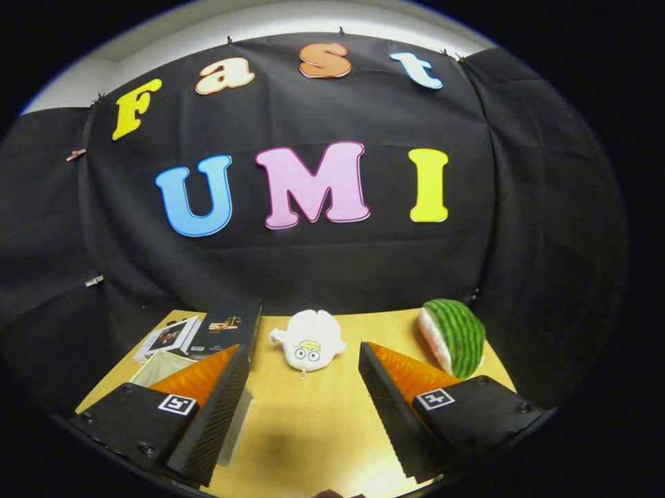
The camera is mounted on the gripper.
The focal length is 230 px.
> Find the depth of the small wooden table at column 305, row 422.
341 mm.
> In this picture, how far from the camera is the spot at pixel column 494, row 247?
841 mm.
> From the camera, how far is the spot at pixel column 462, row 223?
826 mm.
